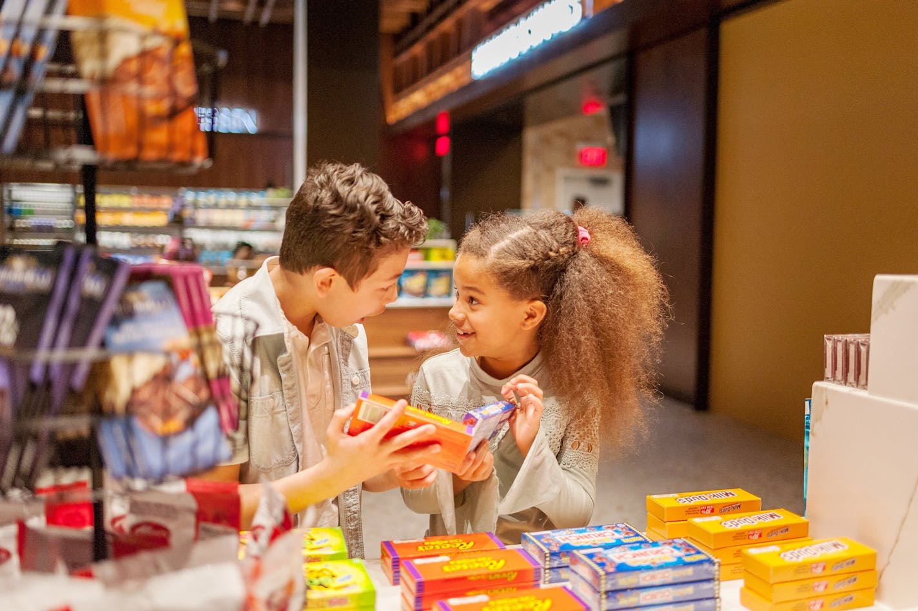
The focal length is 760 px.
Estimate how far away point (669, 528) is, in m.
1.51
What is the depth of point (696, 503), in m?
1.57
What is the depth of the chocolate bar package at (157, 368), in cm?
83.8
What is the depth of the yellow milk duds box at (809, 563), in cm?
130.5
